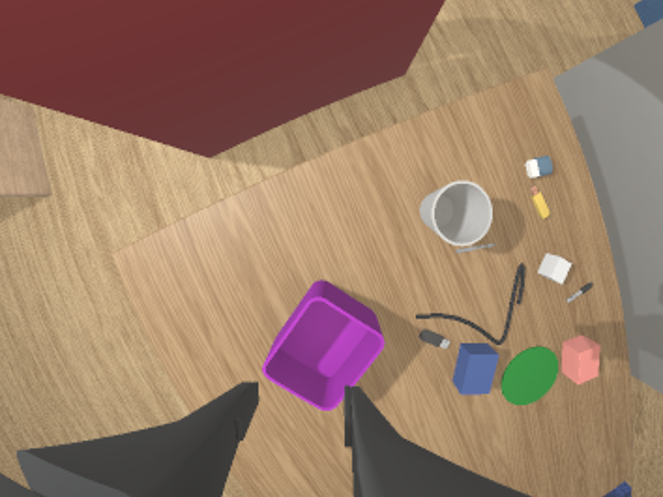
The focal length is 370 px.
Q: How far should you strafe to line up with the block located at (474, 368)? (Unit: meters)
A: 0.190 m to the right
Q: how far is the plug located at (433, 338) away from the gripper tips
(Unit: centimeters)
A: approximately 41.1 cm
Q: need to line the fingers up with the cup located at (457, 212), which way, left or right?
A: right
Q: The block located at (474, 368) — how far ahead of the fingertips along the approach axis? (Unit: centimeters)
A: approximately 33.5 cm
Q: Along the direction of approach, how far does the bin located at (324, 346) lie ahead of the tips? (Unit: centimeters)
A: approximately 37.2 cm
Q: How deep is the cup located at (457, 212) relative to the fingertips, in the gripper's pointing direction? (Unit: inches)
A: approximately 13.9 in
